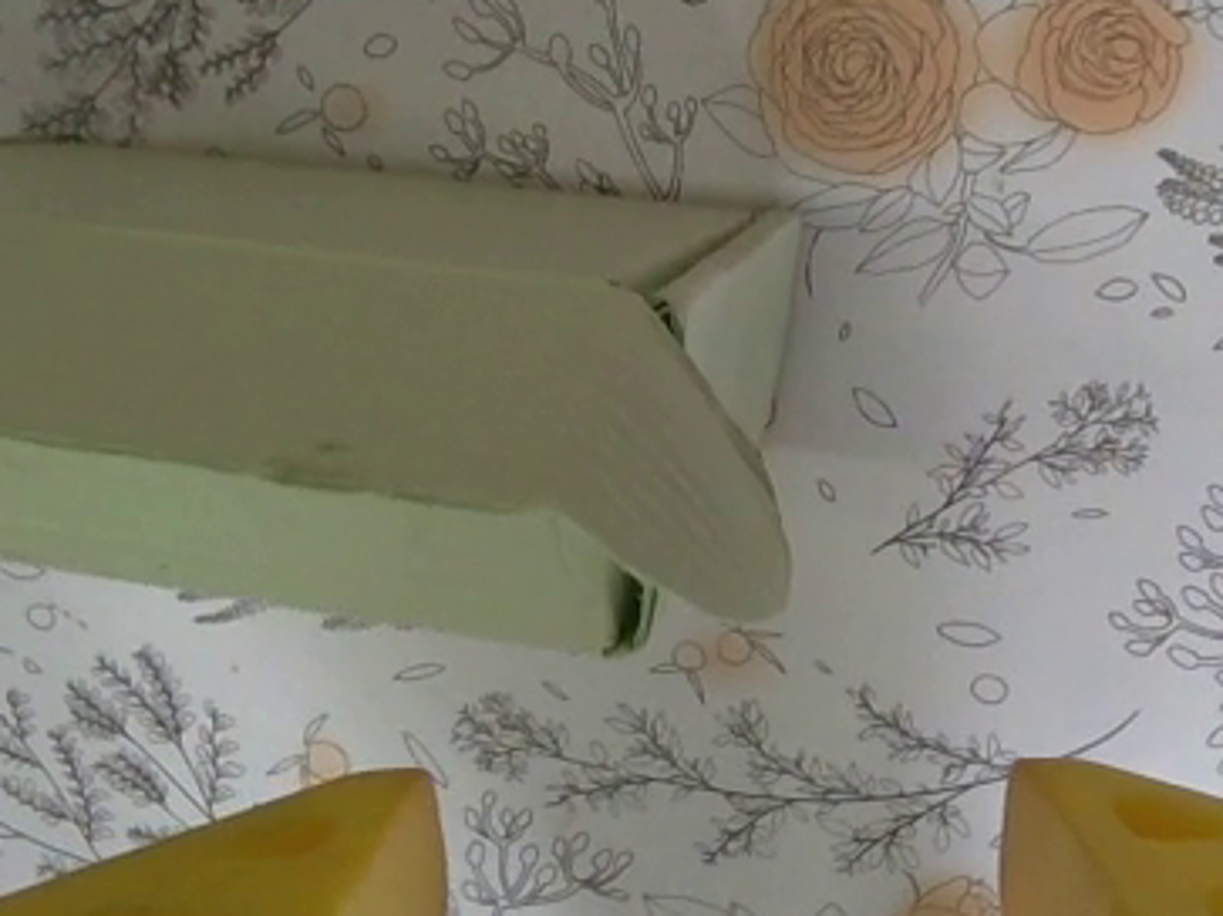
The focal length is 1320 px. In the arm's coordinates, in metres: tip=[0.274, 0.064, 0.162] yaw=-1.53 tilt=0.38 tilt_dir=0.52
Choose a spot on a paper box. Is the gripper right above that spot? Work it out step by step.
Paper box: pixel (42, 294)
Spot straight below the gripper: (862, 437)
Gap right in the picture ≈ -0.085 m
Gap up in the picture ≈ 0.035 m
Picture right, in the arm's axes = (cos(yaw), sin(yaw)) = (cos(-1.53), sin(-1.53)) = (0.041, -0.999)
Picture up, in the arm's axes = (-sin(yaw), cos(yaw)) = (0.999, 0.041)
Move = gap right × picture right + gap up × picture up = -0.085 × (0.041, -0.999) + 0.035 × (0.999, 0.041) = (0.031, 0.086) m
Target = tip + move = (0.274, 0.064) + (0.031, 0.086) = (0.305, 0.150) m
Length of the move = √(0.031² + 0.086²) = 0.091 m
Lined up (within 0.02 m)? 0.091 ≥ 0.02, so no
